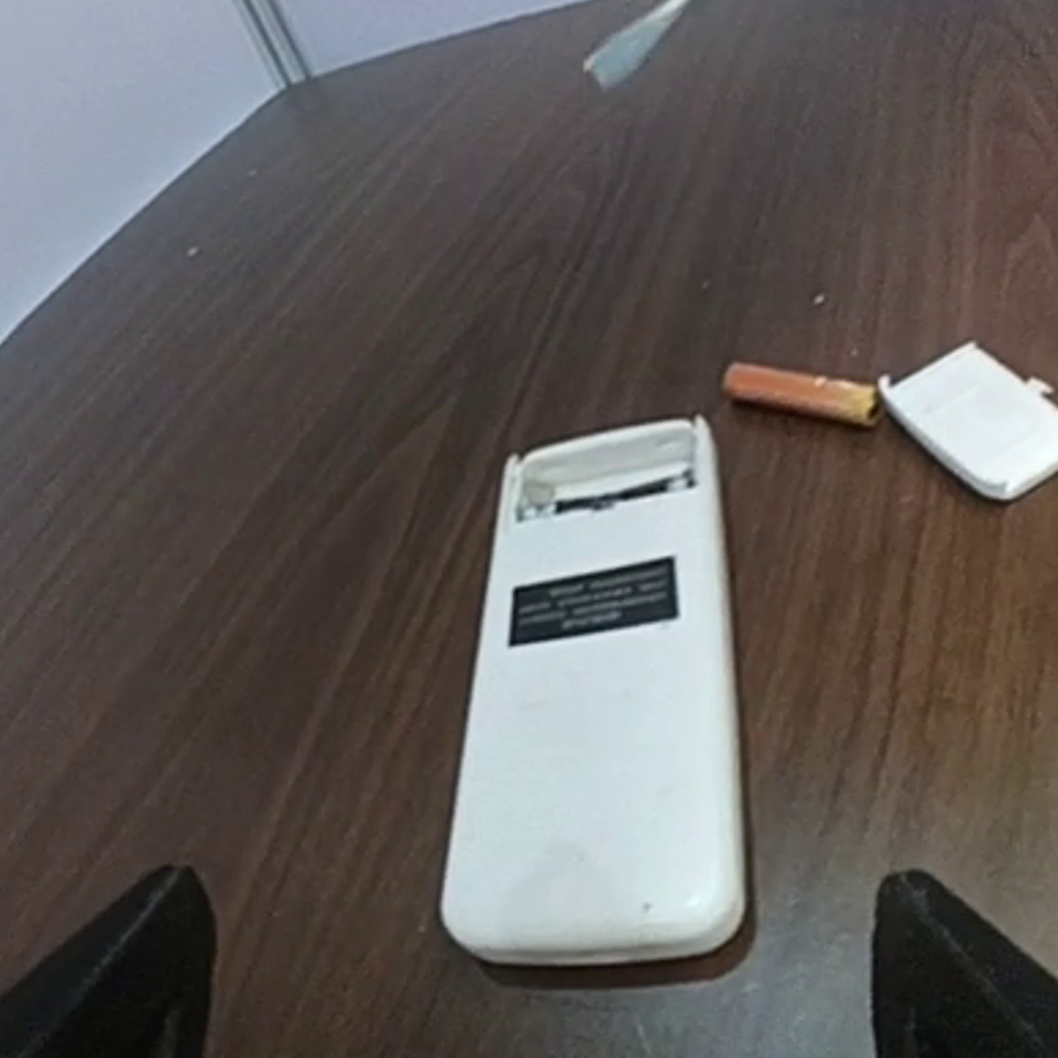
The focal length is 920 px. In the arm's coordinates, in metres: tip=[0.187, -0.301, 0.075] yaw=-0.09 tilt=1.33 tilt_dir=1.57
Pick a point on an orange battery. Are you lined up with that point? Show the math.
Orange battery: pixel (813, 396)
Spot straight below the gripper: (679, 1052)
Offset right in the image: about 0.054 m
Offset up in the image: about 0.149 m
Image right, in the arm's axes = (cos(yaw), sin(yaw)) = (cos(-0.09), sin(-0.09)) = (0.996, -0.090)
Image up, in the arm's axes = (-sin(yaw), cos(yaw)) = (0.090, 0.996)
Move = offset right * image right + offset up * image up = 0.054 * (0.996, -0.090) + 0.149 * (0.090, 0.996) = (0.067, 0.144) m
New position = tip + move = (0.187, -0.301) + (0.067, 0.144) = (0.254, -0.157) m
Length of the move = sqrt(0.067^2 + 0.144^2) = 0.159 m
Lined up (within 0.02 m)? 0.159 >= 0.02, so no
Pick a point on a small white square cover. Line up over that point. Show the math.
Small white square cover: pixel (988, 424)
Spot straight below the gripper: (679, 1052)
Offset right in the image: about 0.094 m
Offset up in the image: about 0.128 m
Image right, in the arm's axes = (cos(yaw), sin(yaw)) = (cos(-0.09), sin(-0.09)) = (0.996, -0.090)
Image up, in the arm's axes = (-sin(yaw), cos(yaw)) = (0.090, 0.996)
Move = offset right * image right + offset up * image up = 0.094 * (0.996, -0.090) + 0.128 * (0.090, 0.996) = (0.105, 0.119) m
New position = tip + move = (0.187, -0.301) + (0.105, 0.119) = (0.292, -0.182) m
Length of the move = sqrt(0.105^2 + 0.119^2) = 0.159 m
Lined up to begin with (within 0.02 m)? 0.159 >= 0.02, so no
